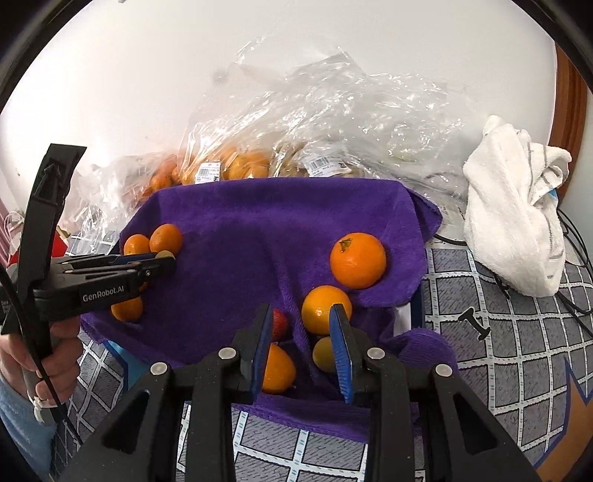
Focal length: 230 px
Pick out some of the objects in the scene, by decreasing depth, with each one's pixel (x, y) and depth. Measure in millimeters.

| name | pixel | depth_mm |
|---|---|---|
| orange fruit | [166, 168] | 356 |
| orange fruit | [159, 181] | 341 |
| clear plastic bag | [324, 116] | 267 |
| purple towel | [248, 243] | 226 |
| orange fruit | [168, 237] | 217 |
| orange fruit | [358, 260] | 155 |
| red fruit | [280, 326] | 150 |
| orange fruit | [317, 305] | 143 |
| yellow-green fruit | [322, 354] | 127 |
| orange fruit | [280, 374] | 118 |

